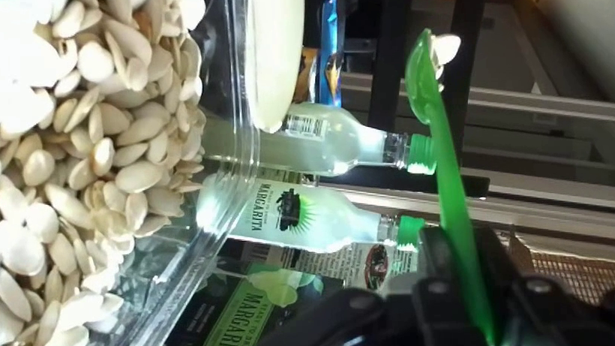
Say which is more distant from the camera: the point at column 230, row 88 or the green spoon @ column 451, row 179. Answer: The point at column 230, row 88.
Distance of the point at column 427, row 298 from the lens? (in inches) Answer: 4.7 inches.
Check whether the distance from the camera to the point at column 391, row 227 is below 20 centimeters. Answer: No.
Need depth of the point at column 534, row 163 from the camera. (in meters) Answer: 2.797 meters.
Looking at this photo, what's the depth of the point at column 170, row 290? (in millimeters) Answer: 226 millimeters.
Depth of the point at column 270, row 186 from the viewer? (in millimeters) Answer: 405 millimeters.
